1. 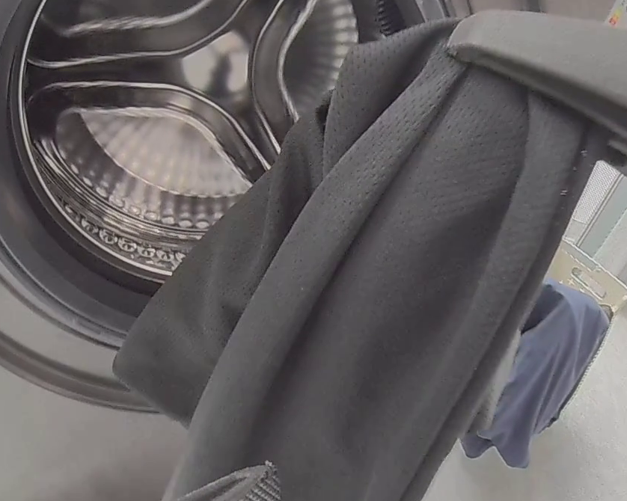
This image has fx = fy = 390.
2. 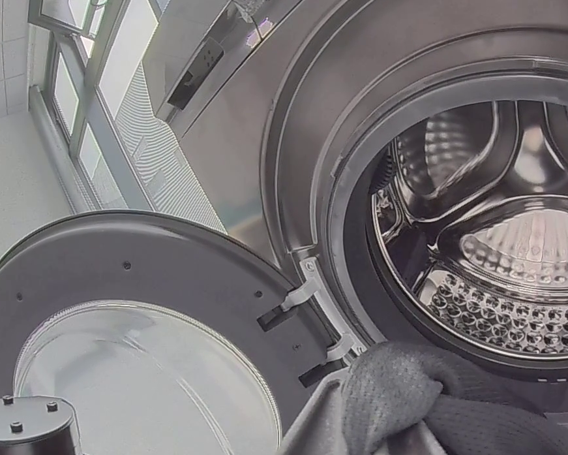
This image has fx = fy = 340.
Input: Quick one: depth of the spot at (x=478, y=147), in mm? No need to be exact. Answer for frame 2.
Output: 427 mm
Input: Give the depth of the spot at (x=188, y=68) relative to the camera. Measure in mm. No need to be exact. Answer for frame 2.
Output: 309 mm
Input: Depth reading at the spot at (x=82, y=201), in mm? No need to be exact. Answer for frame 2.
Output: 3495 mm
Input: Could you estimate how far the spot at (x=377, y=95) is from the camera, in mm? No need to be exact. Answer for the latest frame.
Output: 210 mm
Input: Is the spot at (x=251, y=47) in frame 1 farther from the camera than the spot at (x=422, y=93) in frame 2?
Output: yes
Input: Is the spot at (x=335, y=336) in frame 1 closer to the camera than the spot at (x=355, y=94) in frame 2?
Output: yes
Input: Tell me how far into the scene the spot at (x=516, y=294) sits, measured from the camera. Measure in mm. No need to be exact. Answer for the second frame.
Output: 457 mm
